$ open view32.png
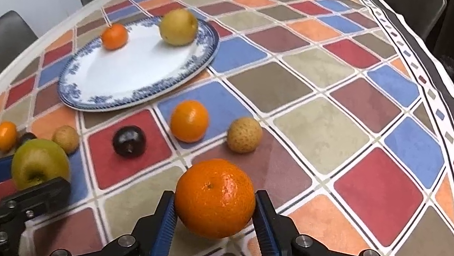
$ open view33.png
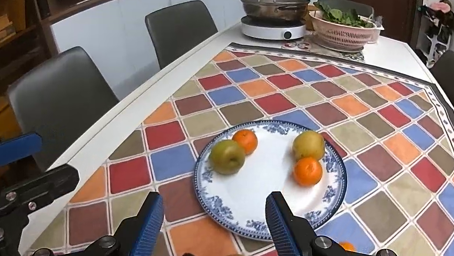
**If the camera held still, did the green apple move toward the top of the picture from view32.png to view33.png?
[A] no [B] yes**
A

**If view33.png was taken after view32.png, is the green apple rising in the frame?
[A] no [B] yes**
A

